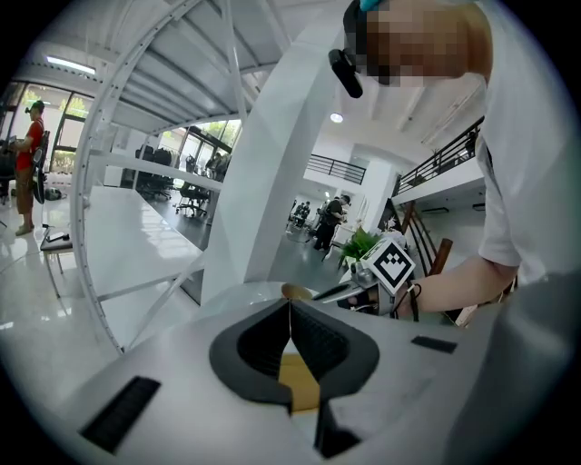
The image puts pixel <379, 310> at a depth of 0.6 ft.
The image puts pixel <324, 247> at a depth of 10.5 ft.
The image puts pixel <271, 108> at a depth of 1.3 ft.
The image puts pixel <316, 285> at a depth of 5.8 ft.
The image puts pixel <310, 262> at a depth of 7.9 ft.
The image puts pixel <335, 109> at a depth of 14.0 ft.
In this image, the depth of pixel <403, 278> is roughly 0.6 ft.
